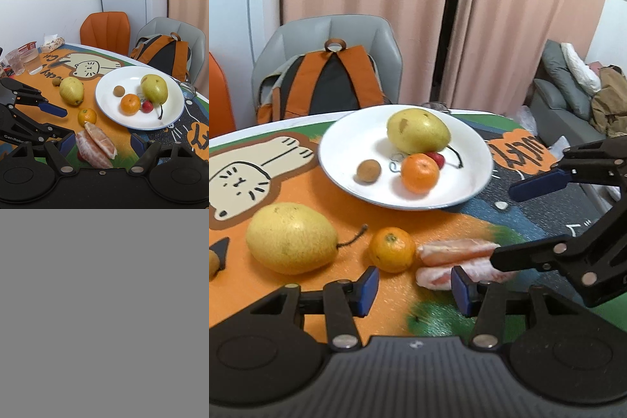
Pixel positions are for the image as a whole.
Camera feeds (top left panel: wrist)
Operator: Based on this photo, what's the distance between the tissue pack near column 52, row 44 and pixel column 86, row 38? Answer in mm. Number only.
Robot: 515
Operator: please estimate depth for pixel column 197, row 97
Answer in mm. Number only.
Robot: 279
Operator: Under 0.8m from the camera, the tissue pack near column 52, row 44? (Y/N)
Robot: Y
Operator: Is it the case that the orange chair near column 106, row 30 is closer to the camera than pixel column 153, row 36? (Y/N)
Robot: N
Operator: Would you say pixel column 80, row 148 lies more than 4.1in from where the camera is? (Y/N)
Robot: Y
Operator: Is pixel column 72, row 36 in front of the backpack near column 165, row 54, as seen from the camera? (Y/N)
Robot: N
